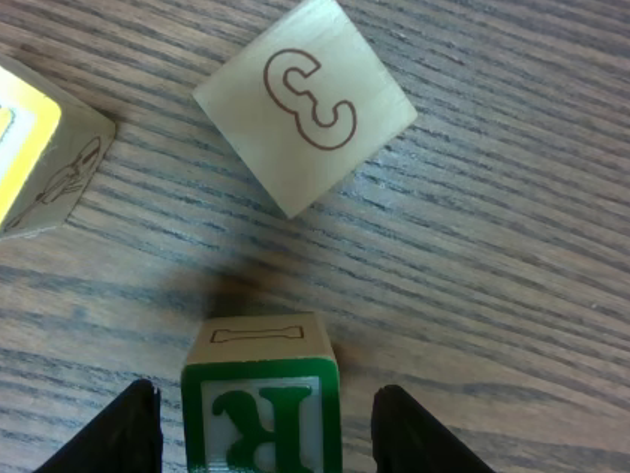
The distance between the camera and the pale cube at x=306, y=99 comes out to 86 mm.
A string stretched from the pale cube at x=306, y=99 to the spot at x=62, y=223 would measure 69 mm.
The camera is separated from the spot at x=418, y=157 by 120 mm.
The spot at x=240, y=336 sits 92 mm from the camera.
